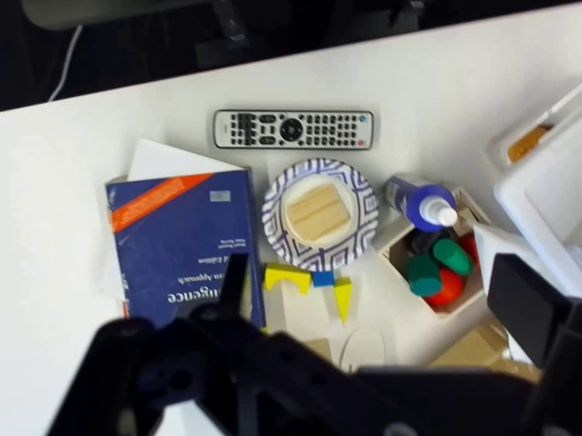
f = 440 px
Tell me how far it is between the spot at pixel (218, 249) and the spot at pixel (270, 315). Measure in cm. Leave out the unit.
13.5

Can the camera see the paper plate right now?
Yes.

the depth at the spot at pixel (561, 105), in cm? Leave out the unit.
54.2

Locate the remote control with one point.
(294, 129)

